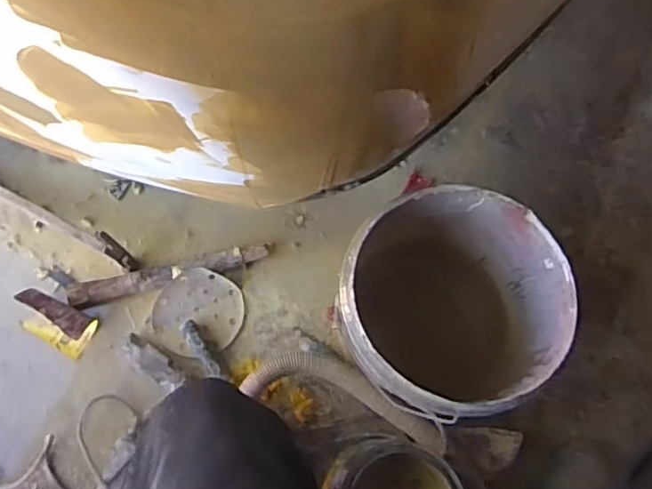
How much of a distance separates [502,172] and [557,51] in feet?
0.890

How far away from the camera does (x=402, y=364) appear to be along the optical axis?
104.6 cm

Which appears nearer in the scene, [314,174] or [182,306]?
[314,174]

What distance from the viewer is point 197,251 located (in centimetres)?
97.2

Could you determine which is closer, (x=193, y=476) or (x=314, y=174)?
(x=314, y=174)

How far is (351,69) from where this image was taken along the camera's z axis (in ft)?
1.080

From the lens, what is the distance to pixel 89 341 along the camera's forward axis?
922 mm

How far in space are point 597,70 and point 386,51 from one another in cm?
93.1

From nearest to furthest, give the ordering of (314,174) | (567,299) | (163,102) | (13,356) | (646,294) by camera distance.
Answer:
(163,102)
(314,174)
(567,299)
(13,356)
(646,294)

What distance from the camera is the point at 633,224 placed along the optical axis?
1036mm

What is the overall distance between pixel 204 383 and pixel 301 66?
1.635 ft

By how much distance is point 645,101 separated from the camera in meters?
1.105

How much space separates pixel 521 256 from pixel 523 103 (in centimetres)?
38.8

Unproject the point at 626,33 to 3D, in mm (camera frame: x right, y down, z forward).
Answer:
(529, -380, 1125)

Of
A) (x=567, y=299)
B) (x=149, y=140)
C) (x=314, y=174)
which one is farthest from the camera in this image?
(x=567, y=299)

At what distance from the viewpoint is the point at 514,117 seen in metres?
1.084

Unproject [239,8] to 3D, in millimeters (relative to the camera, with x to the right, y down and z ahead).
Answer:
(-39, -106, 263)

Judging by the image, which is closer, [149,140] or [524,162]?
[149,140]

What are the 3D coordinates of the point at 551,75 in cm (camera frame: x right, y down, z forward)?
(39.7, -30.7, 112.0)

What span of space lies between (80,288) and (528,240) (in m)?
0.647

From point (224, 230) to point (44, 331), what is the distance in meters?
0.319

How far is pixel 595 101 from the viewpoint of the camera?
1.104 m

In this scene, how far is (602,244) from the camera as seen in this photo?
103.1cm
